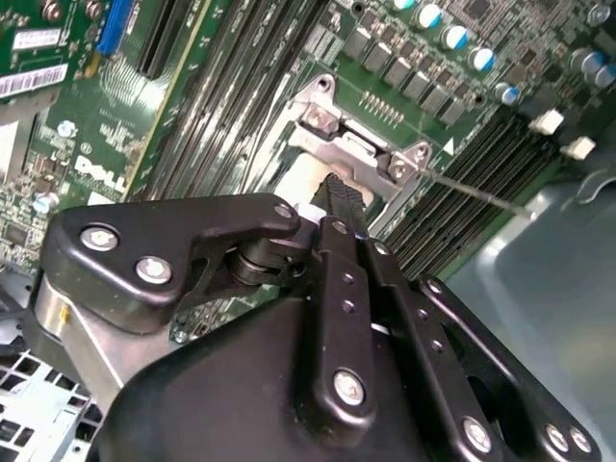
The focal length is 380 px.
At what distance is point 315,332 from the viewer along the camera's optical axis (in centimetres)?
7.2

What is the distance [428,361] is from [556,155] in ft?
0.480

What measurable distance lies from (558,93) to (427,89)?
0.059 m

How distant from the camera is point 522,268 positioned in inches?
7.21

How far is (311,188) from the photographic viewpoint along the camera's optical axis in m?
0.185

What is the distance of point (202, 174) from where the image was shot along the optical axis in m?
0.188

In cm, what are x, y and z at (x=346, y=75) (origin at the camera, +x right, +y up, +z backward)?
(1.8, 6.7, -16.5)

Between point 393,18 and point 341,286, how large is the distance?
0.398 ft

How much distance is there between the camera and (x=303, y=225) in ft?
0.405

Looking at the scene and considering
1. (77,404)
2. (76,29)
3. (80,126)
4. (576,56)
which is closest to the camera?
(76,29)

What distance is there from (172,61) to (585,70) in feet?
0.565

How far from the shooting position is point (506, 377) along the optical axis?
0.094 metres

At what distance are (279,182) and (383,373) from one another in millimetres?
121

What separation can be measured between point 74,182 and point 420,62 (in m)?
0.178

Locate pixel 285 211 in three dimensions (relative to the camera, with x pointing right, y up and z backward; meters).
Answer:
(-0.006, 0.005, -0.115)

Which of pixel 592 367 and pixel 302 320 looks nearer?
pixel 302 320

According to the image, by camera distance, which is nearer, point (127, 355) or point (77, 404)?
point (127, 355)

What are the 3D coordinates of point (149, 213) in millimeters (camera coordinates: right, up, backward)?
(-34, 3, -83)

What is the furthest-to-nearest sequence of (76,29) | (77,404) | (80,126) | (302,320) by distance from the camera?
(77,404) → (80,126) → (76,29) → (302,320)

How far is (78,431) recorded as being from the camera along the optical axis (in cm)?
20.6

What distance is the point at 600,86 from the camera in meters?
0.158

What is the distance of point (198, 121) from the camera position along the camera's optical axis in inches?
6.86
